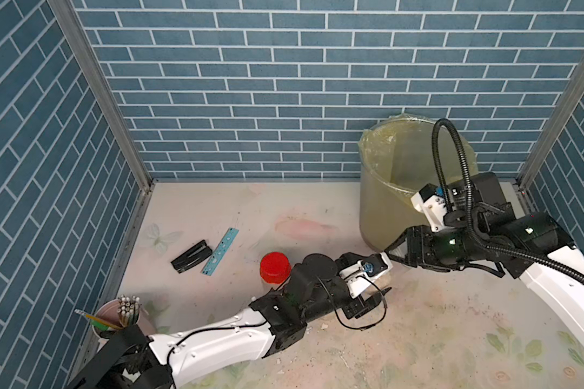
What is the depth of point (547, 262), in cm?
46.3
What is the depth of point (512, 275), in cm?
52.5
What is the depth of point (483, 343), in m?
0.918
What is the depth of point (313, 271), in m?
0.613
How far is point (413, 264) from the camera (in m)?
0.651
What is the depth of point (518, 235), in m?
0.500
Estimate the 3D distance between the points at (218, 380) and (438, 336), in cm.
50.6
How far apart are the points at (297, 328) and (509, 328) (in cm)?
58.1
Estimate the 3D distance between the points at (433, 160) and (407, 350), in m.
0.464
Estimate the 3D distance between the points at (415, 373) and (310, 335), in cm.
24.5
